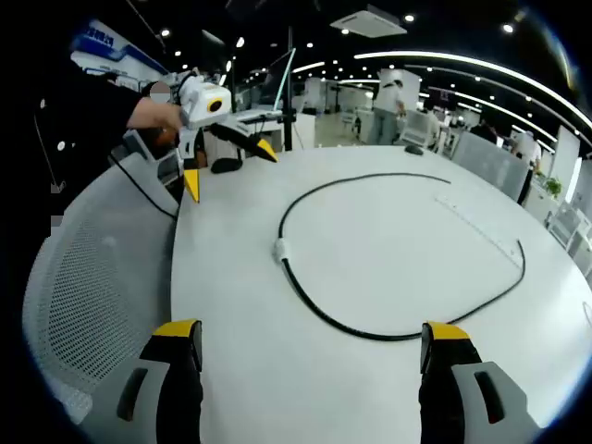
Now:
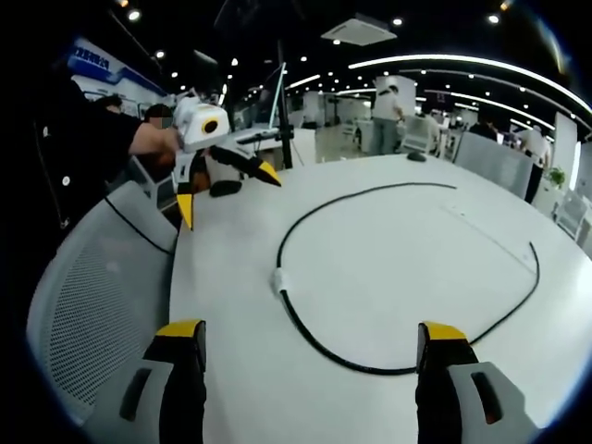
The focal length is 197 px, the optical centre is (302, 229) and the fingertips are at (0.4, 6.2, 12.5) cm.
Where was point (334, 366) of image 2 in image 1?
[332, 330]
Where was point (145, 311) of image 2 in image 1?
[147, 280]
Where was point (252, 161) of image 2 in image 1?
[251, 138]
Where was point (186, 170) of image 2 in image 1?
[190, 147]
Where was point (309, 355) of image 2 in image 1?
[308, 319]
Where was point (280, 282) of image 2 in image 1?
[282, 251]
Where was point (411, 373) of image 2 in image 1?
[404, 341]
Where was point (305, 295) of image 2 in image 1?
[305, 264]
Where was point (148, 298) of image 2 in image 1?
[150, 268]
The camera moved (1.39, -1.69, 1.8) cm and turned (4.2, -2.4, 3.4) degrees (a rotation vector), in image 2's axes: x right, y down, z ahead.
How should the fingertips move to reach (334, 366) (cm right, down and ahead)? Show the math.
Match in image 1: (332, 330)
Lens distortion: too large to triangulate
Depth ≈ 15.3 cm
Right of the camera ≈ 3.0 cm
Down from the camera ≈ 13.2 cm
From the fingertips = (right, down, depth) − fingertips = (3.0, 13.2, 15.3) − (0.4, 6.2, 12.5) = (2.6, 7.0, 2.8) cm
Is that point where the fingertips would close? no
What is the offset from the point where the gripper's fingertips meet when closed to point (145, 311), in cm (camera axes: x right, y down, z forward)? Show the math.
Match in image 1: (147, 280)
Lens distortion: too large to triangulate
Depth ≈ 18.5 cm
Right of the camera ≈ -21.3 cm
Down from the camera ≈ 11.1 cm
From the fingertips = (right, down, depth) − fingertips = (-21.3, 11.1, 18.5) − (0.4, 6.2, 12.5) = (-21.7, 4.9, 6.0) cm
Is that point where the fingertips would close? no
